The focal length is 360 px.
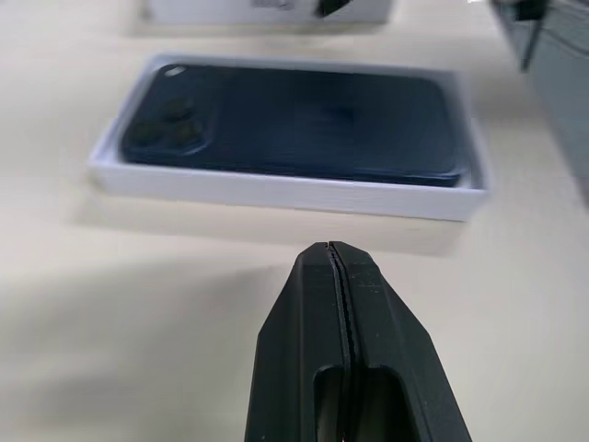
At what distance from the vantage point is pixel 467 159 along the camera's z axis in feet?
0.528

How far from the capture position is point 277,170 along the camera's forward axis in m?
0.147

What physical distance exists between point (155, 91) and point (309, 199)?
93 mm

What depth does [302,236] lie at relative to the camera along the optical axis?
15.2cm

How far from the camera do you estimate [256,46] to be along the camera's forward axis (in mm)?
242

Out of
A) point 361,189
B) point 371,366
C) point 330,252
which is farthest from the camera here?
point 361,189

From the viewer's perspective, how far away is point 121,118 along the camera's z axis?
0.181 metres

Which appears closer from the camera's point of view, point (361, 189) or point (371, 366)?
point (371, 366)

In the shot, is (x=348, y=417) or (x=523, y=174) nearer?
(x=348, y=417)

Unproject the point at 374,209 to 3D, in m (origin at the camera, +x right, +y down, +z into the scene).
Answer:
(0.034, -0.006, 0.156)

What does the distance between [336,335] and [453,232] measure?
0.114 metres

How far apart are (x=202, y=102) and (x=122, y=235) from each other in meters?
0.071

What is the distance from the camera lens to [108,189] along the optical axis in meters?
0.166

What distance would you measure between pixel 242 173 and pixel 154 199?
46mm

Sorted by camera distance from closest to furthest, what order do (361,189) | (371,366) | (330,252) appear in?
(371,366)
(330,252)
(361,189)

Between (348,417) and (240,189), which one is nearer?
(348,417)

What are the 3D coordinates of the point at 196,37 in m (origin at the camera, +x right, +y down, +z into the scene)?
(-0.068, -0.128, 0.247)

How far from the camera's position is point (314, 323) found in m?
0.063

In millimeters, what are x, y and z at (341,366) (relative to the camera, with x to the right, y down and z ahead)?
(7, 23, 57)

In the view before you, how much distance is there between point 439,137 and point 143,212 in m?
0.135

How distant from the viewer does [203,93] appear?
6.85 inches

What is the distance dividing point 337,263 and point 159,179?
10.6 cm

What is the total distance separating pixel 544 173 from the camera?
181 millimetres
